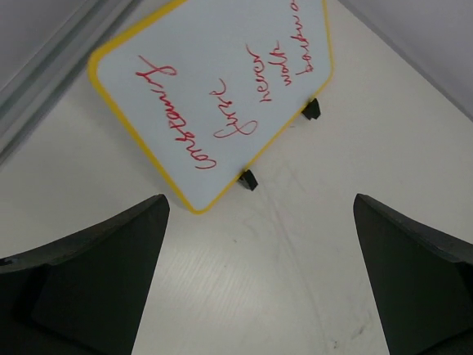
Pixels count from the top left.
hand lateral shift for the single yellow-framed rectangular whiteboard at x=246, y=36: left by 1.7 centimeters
